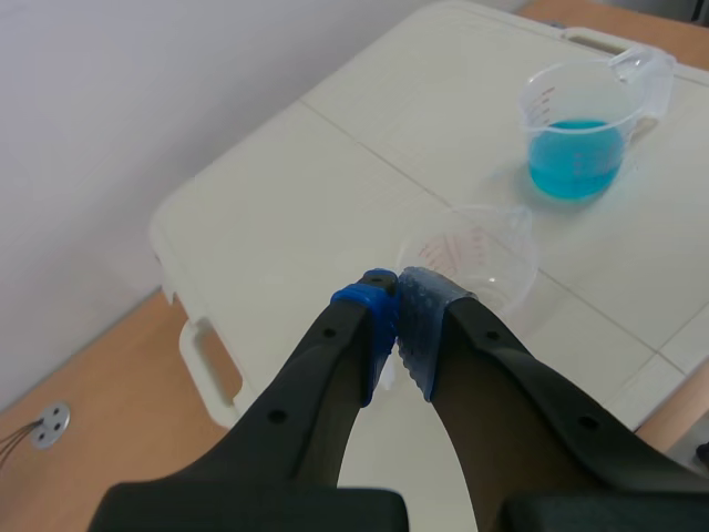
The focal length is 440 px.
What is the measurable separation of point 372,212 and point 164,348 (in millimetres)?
482

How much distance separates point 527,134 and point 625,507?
374 mm

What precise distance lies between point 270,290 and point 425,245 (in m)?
0.182

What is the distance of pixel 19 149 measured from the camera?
567 millimetres

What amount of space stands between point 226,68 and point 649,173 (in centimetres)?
58.4

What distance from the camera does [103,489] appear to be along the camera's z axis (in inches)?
24.71

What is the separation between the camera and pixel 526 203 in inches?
15.91

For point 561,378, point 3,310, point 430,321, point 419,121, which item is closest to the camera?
point 561,378

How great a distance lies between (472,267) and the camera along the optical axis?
380 millimetres

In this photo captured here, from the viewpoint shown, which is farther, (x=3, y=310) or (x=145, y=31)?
(x=3, y=310)

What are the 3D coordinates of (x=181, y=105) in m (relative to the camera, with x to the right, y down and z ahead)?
(-0.269, -0.256, 0.656)

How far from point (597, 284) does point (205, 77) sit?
0.604m

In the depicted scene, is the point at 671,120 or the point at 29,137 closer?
the point at 671,120

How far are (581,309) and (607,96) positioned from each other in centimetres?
19.2

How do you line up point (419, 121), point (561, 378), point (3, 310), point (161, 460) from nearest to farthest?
1. point (561, 378)
2. point (419, 121)
3. point (161, 460)
4. point (3, 310)

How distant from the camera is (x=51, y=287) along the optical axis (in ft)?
2.300

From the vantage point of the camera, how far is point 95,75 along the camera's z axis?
0.571 meters

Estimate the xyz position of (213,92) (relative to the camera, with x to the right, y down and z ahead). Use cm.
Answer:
(-22.6, -28.3, 67.4)

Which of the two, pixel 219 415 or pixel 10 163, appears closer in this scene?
pixel 219 415

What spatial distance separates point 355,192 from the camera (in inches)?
18.93

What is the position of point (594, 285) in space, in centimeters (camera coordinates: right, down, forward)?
(18.7, 0.9, 34.2)

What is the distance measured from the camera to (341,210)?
47.3 centimetres

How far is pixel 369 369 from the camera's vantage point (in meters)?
0.090
